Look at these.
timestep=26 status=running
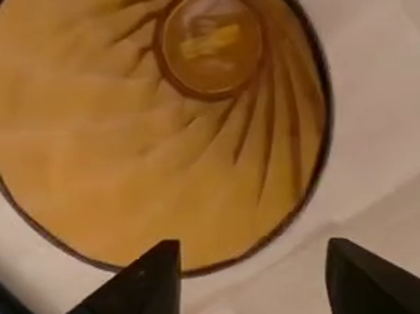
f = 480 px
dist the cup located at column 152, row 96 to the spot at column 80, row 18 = 2 inches
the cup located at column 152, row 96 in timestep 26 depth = 10 inches
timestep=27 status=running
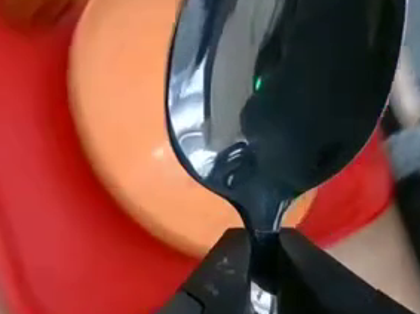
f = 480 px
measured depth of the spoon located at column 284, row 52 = 4 inches
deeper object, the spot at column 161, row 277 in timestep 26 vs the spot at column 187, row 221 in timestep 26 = the spot at column 187, row 221 in timestep 26
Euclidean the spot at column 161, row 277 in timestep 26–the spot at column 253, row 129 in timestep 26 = 7 inches
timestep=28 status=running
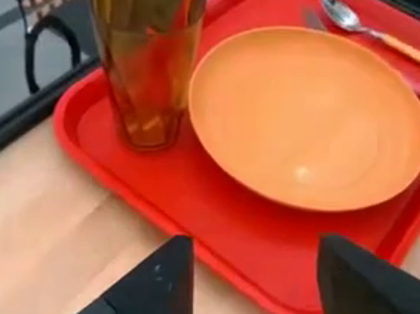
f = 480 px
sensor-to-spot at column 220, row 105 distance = 20 inches
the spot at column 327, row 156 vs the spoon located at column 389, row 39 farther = the spoon located at column 389, row 39
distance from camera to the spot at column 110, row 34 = 14 inches
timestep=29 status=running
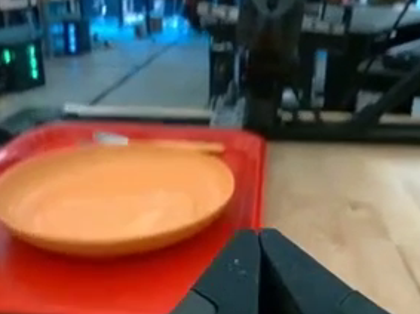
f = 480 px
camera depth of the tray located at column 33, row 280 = 16 inches
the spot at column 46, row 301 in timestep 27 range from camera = 12 inches
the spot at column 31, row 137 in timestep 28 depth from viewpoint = 19 inches
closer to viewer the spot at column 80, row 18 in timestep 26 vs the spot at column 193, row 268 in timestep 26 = the spot at column 80, row 18 in timestep 26
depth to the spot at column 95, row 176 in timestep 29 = 23 inches
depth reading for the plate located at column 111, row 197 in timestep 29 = 21 inches
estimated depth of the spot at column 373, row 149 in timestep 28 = 20 inches
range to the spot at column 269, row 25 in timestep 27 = 4 inches
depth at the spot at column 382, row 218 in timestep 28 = 18 inches
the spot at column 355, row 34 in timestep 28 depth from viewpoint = 25 inches
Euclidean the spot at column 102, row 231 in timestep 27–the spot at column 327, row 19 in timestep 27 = 10 inches
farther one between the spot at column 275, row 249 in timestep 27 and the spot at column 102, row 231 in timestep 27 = the spot at column 102, row 231 in timestep 27
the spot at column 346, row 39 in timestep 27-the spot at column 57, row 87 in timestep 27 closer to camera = the spot at column 346, row 39 in timestep 27
